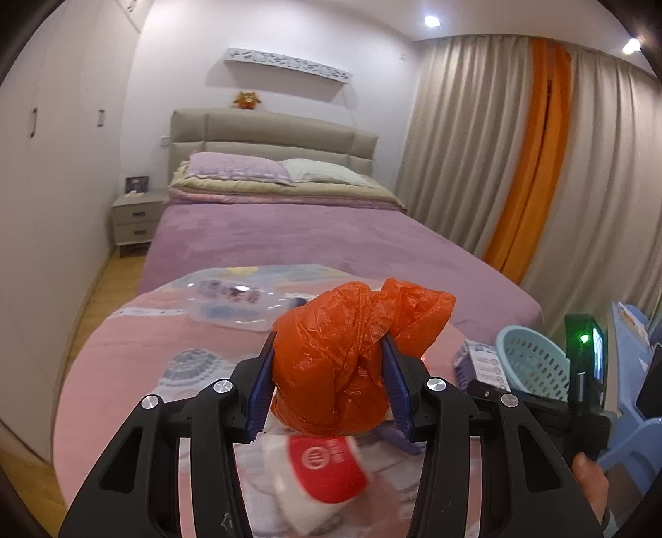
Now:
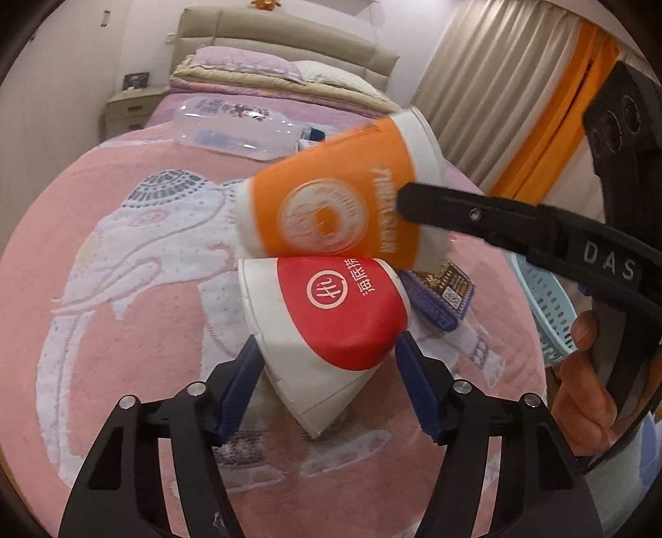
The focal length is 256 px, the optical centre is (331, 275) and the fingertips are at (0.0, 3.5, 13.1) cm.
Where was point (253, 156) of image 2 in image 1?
[253, 328]
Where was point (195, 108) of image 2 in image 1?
[198, 294]
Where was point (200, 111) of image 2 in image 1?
[202, 297]
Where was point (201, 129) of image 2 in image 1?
[206, 304]
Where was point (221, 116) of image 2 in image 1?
[220, 300]
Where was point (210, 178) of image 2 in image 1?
[223, 357]
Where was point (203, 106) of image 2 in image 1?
[204, 291]
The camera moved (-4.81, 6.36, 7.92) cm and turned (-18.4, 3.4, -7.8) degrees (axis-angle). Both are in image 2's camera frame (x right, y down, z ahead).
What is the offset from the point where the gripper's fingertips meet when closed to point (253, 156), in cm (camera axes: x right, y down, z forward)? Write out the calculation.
In image 1: (253, 328)
Lens distortion: too large to triangulate
Depth ~ 20.3 cm
Right of the camera ~ -7.1 cm
Down from the camera ~ -10.6 cm
Offset = (right, down, depth) - fingertips = (-7.1, -10.6, 20.3) - (0.0, 3.5, 13.1) = (-7.1, -14.1, 7.2) cm
If I closed now, would that point be between the fingertips? no
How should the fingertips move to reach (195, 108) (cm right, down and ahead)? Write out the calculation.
In image 1: (198, 294)
Lens distortion: too large to triangulate
Depth ~ 17.3 cm
Right of the camera ~ -12.6 cm
Down from the camera ~ -15.4 cm
Offset = (right, down, depth) - fingertips = (-12.6, -15.4, 17.3) - (0.0, 3.5, 13.1) = (-12.6, -18.9, 4.2) cm
If I closed now, would that point be between the fingertips? no
